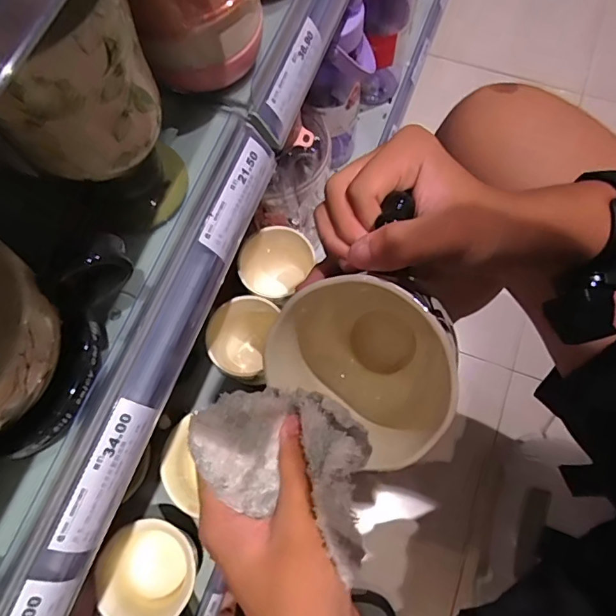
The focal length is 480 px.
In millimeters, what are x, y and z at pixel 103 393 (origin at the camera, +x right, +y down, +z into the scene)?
(-123, 52, 288)

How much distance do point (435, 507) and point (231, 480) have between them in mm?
592

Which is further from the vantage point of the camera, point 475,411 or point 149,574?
point 475,411

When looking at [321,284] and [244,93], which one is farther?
[244,93]

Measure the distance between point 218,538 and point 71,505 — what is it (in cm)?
9.8

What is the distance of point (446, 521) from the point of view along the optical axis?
73.2 cm

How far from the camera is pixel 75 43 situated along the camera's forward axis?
0.187 metres

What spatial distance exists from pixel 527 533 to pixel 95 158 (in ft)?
2.121

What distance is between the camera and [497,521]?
68.9cm

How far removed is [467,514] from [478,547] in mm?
47

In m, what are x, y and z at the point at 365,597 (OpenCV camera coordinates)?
(0.083, 0.414, 0.681)

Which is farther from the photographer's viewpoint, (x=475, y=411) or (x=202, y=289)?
(x=475, y=411)

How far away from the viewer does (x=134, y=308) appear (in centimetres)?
30.4

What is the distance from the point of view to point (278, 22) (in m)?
0.363

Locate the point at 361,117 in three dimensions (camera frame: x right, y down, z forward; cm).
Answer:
(8.4, -29.8, 74.5)

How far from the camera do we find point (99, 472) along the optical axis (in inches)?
11.21

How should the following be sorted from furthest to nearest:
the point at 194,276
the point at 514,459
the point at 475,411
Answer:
1. the point at 475,411
2. the point at 514,459
3. the point at 194,276

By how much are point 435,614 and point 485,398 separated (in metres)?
0.337

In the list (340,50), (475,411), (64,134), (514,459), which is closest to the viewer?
(64,134)

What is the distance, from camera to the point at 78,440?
0.916 feet

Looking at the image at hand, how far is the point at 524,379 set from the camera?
802 millimetres

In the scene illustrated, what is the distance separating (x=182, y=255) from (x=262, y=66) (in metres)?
0.152

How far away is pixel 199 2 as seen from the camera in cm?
29.6
